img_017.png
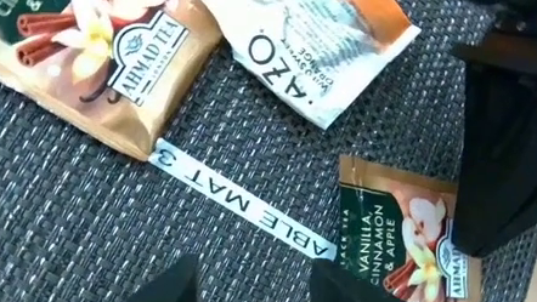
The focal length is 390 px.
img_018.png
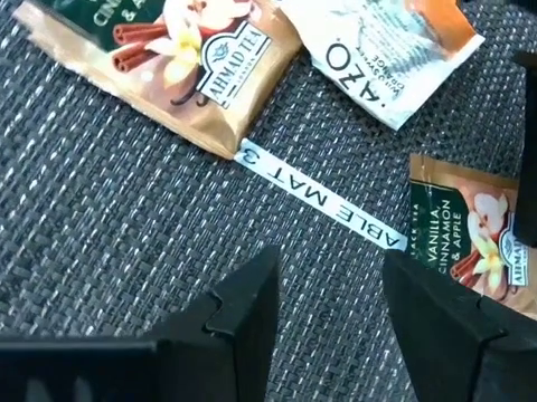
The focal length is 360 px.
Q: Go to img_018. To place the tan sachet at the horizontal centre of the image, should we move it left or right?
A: Left.
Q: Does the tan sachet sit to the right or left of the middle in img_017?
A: Right.
